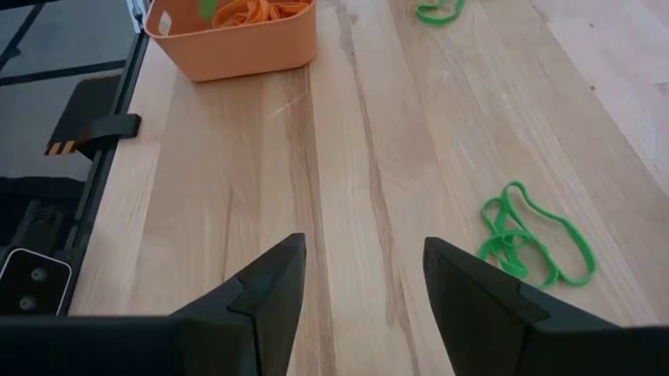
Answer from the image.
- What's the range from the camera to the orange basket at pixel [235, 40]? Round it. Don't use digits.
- twenty-nine centimetres
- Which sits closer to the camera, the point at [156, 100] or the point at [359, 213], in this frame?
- the point at [359, 213]
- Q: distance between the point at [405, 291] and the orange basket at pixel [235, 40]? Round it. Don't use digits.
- twenty-five centimetres
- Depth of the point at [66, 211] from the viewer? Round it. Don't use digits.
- twenty-six centimetres
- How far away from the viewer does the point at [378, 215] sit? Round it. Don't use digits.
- twenty-four centimetres
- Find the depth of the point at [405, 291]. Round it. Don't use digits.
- twenty-one centimetres
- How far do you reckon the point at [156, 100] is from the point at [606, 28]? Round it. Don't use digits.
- forty-three centimetres
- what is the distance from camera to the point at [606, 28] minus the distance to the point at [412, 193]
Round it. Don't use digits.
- six centimetres
